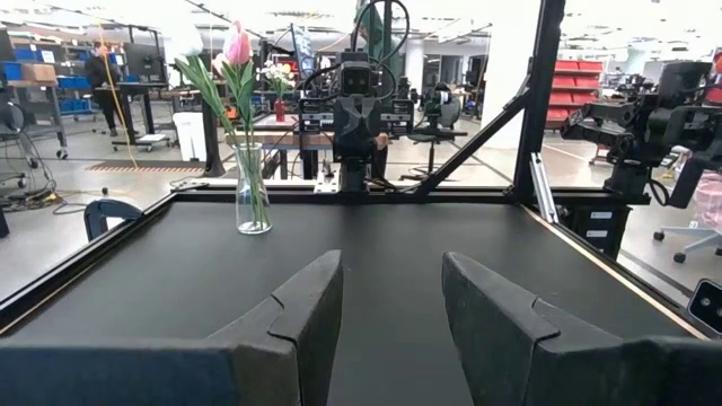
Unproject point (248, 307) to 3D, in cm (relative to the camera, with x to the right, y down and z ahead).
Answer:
(-13.2, 11.6, 41.9)

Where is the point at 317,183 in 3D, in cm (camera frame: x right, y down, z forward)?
(-10.5, -5.3, 83.7)

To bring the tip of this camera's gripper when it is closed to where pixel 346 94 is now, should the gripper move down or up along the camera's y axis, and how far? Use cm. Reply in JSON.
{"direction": "up", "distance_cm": 19.9}

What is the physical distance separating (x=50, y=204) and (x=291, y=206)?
3.490 m

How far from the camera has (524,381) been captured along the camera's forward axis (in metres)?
0.062

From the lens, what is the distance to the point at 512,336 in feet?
0.215

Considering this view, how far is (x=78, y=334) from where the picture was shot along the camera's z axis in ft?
1.221

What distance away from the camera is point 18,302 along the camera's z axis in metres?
0.407

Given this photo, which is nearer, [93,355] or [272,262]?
[93,355]

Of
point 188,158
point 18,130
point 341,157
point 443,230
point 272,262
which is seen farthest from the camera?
point 188,158

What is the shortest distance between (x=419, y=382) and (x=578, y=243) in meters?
0.422

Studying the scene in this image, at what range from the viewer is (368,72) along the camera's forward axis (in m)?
0.576

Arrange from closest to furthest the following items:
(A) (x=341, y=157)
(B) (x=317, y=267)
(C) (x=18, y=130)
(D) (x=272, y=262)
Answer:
(B) (x=317, y=267) → (D) (x=272, y=262) → (A) (x=341, y=157) → (C) (x=18, y=130)

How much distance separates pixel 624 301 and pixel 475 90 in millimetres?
4193

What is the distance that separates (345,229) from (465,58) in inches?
162.23

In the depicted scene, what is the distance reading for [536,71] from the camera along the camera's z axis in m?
0.711

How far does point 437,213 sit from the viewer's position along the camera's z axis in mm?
721

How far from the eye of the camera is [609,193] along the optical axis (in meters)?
0.813

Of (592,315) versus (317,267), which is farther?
(592,315)

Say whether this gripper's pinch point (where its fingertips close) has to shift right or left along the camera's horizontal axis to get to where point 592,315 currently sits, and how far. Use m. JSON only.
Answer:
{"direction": "right", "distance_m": 0.251}

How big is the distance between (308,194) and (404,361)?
48.8cm

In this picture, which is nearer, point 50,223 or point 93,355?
point 93,355

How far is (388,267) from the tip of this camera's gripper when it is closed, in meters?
0.410

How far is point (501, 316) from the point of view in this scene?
0.227 feet

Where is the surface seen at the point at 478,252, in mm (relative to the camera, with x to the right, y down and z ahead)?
(178, 71, 564)

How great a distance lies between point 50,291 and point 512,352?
563mm

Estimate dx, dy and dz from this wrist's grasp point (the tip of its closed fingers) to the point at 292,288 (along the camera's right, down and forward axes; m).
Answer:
(-0.025, -0.001, -0.031)
